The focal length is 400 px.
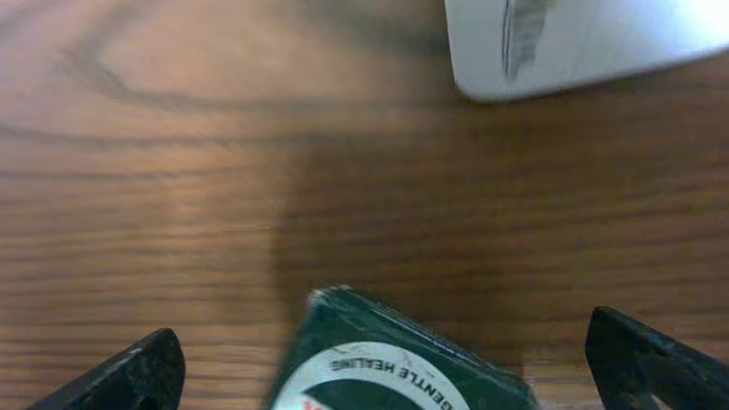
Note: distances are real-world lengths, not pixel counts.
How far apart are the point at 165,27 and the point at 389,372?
17.5cm

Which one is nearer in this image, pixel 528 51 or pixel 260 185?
pixel 528 51

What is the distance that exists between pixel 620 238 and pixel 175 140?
16.4 cm

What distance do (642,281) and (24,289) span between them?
0.23 metres

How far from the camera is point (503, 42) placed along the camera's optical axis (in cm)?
10.6

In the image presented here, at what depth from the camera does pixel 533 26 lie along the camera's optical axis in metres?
0.10

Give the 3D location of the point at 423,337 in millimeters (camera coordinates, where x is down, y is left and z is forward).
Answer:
(35, -16, 105)

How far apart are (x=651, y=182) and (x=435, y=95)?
7.3cm

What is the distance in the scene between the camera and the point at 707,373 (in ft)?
0.20

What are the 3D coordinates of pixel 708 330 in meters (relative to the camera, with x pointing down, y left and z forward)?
(0.035, -0.097, 0.109)

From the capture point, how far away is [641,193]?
11.9 centimetres

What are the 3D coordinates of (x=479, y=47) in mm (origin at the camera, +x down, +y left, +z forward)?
(-43, -31, 108)

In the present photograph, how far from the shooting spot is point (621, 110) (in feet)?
0.41

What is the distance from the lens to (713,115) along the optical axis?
118 millimetres

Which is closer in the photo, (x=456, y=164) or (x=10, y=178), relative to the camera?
(x=456, y=164)

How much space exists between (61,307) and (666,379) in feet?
0.66

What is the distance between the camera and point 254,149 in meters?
0.15

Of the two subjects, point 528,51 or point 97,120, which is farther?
point 97,120

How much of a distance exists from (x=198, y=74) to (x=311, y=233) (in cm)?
8.4

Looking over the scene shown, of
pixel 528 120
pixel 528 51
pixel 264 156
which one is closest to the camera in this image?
pixel 528 51

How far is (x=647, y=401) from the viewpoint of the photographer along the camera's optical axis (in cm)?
7.4

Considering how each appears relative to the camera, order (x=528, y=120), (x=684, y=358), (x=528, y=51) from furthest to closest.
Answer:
(x=528, y=120)
(x=528, y=51)
(x=684, y=358)

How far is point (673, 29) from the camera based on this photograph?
108 mm
